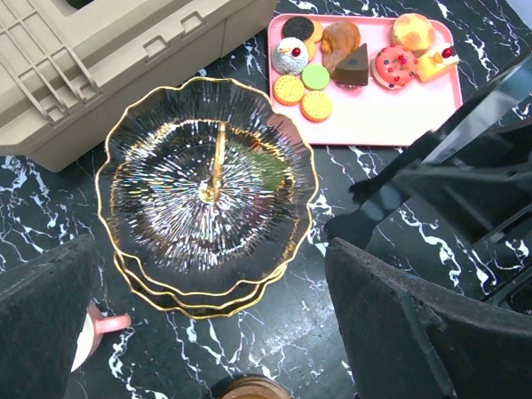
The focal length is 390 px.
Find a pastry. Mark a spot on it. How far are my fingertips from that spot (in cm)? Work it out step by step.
Where the fingertips would meet: at (209, 241), depth ≈ 14.9 cm
Pastry: at (396, 63), depth ≈ 59.1 cm
Forward = object depth - fingertip depth = 59.1 - 14.9 = 44.2 cm
Right of the fingertips ≈ 28.2 cm
Down from the fingertips ≈ -22.2 cm
Distance = sqrt(forward^2 + right^2 + down^2) = sqrt(44.2^2 + 28.2^2 + (-22.2)^2) = 56.9 cm
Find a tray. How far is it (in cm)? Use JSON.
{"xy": [381, 116], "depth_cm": 59.6}
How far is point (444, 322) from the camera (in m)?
0.072
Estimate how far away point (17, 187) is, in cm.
54.2
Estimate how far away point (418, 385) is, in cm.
8.2
